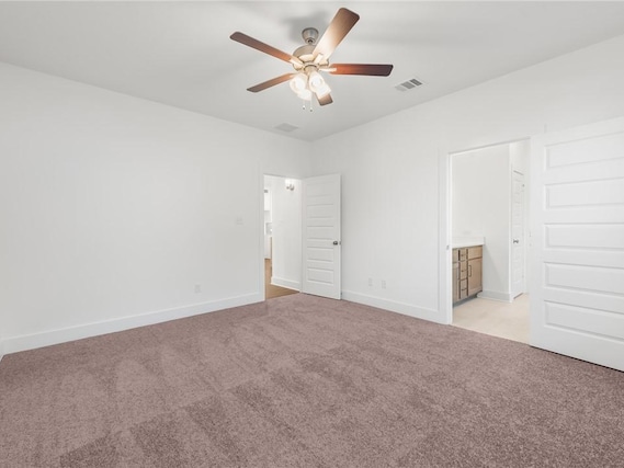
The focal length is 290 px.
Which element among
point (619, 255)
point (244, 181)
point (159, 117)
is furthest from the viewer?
point (244, 181)

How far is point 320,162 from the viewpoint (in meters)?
5.60

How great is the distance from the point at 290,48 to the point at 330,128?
91.9 inches

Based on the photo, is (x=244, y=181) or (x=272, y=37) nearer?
(x=272, y=37)

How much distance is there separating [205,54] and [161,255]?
2.55 metres

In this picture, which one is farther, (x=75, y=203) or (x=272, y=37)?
(x=75, y=203)

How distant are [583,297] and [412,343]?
1628mm

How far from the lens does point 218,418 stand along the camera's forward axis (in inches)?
76.8

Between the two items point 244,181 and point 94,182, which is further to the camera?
point 244,181

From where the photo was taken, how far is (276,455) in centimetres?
163

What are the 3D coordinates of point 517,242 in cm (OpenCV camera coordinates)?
(368, 16, 520)

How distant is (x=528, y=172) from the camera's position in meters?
5.59

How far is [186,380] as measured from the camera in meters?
2.44

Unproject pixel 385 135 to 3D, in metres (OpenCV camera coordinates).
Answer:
(1.13, -1.52, 4.49)

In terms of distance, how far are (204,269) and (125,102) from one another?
2.40 m

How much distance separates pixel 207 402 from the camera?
2121 mm

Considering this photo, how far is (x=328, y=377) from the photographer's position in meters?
2.45

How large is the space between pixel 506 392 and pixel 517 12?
2953mm

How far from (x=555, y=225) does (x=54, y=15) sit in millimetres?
4770

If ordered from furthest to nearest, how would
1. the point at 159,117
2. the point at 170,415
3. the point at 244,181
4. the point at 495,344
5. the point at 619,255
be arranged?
the point at 244,181, the point at 159,117, the point at 495,344, the point at 619,255, the point at 170,415

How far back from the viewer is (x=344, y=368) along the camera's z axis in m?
2.60

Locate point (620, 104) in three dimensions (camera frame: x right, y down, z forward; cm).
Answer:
(277, -116, 259)

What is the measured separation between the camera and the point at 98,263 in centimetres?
352
